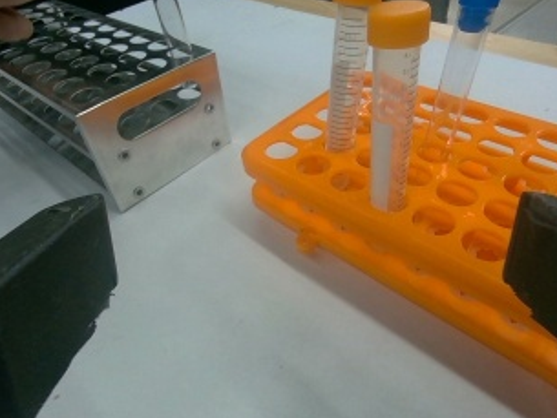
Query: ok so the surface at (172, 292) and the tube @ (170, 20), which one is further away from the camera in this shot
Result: The tube @ (170, 20)
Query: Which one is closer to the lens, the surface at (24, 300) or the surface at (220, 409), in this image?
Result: The surface at (24, 300)
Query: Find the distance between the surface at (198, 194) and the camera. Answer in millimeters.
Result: 273 mm
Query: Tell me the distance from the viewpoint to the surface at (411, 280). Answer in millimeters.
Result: 179 mm
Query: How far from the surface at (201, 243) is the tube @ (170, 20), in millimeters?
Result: 144 mm
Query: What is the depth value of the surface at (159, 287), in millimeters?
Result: 219 mm
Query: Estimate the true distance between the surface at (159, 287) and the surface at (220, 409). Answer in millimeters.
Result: 77 mm
